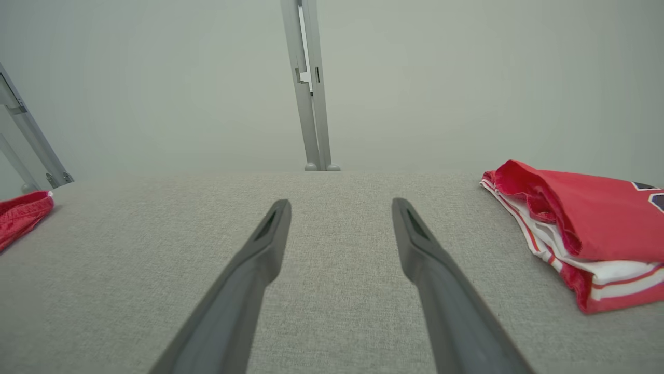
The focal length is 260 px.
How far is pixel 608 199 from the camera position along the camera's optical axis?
25.3 centimetres

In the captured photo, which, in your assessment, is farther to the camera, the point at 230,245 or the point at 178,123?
the point at 178,123

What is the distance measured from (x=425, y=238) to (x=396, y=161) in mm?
654

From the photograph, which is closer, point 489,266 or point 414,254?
point 414,254

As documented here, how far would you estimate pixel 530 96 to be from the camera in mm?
577

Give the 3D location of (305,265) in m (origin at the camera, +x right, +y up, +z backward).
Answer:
(-0.026, -0.077, -0.249)

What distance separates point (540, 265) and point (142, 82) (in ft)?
3.20

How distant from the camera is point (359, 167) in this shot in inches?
29.31

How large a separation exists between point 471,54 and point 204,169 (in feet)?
2.71

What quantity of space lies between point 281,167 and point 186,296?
1.950ft

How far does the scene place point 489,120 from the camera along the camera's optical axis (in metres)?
0.62

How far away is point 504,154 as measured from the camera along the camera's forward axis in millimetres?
656

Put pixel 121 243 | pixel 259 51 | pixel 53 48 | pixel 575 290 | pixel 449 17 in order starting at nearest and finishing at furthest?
1. pixel 575 290
2. pixel 121 243
3. pixel 449 17
4. pixel 259 51
5. pixel 53 48

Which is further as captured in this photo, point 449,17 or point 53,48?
point 53,48

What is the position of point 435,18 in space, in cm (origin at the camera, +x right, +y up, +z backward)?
(21.8, 35.5, -53.4)

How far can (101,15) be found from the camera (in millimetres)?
649

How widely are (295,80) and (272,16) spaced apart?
0.488 feet

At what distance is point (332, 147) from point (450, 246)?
1.697 ft

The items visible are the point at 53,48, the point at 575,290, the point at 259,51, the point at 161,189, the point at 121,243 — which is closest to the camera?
the point at 575,290

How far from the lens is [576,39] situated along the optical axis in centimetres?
50.6

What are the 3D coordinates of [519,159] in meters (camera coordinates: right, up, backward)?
(0.483, 0.071, -0.655)

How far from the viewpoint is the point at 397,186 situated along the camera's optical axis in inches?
14.42

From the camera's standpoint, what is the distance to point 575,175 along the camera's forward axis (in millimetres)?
299
